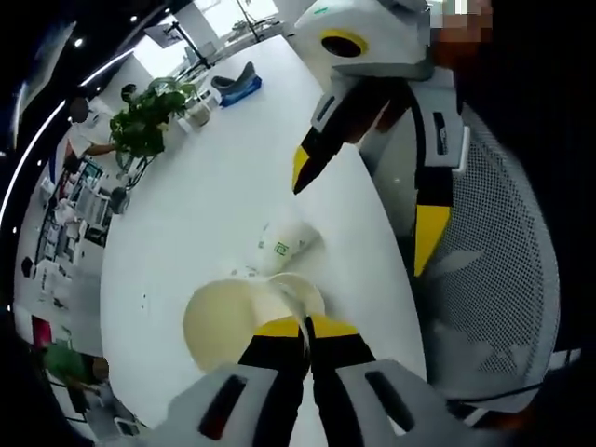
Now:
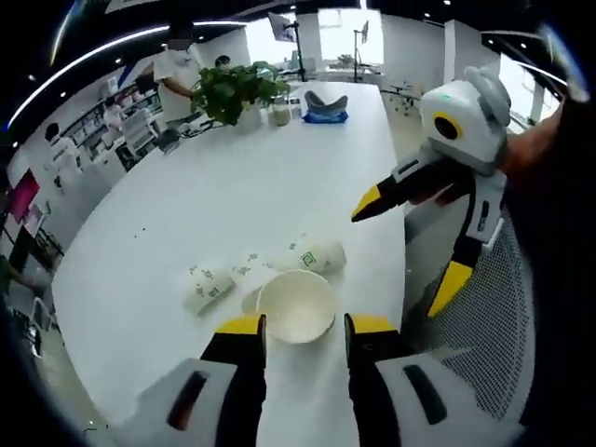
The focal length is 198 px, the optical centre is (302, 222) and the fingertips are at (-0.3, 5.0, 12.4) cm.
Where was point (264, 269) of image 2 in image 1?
[250, 280]
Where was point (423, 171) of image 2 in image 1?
[344, 106]
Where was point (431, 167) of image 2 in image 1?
[352, 96]
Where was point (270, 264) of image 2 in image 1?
[252, 267]
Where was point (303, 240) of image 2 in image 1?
[267, 235]
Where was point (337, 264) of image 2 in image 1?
[312, 238]
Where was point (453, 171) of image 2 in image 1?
[383, 87]
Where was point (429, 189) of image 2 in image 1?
[362, 123]
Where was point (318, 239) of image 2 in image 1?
[281, 226]
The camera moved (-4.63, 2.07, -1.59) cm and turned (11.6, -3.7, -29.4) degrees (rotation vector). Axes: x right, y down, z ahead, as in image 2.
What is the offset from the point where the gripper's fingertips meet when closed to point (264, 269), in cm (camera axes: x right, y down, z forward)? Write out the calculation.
Same point in image 1: (250, 280)
Lens distortion: too large to triangulate
Depth ≈ 24.2 cm
Right of the camera ≈ -4.8 cm
Down from the camera ≈ 5.9 cm
From the fingertips = (right, down, depth) - fingertips = (-4.8, 5.9, 24.2) - (-0.3, 5.0, 12.4) = (-4.5, 0.9, 11.8) cm
Is that point where the fingertips would close? no
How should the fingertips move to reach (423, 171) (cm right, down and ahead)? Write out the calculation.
Same point in image 1: (344, 106)
Lens distortion: too large to triangulate
Depth ≈ 17.3 cm
Right of the camera ≈ 12.5 cm
Down from the camera ≈ -5.3 cm
From the fingertips = (right, down, depth) - fingertips = (12.5, -5.3, 17.3) - (-0.3, 5.0, 12.4) = (12.8, -10.3, 4.9) cm
Is that point where the fingertips would close? no
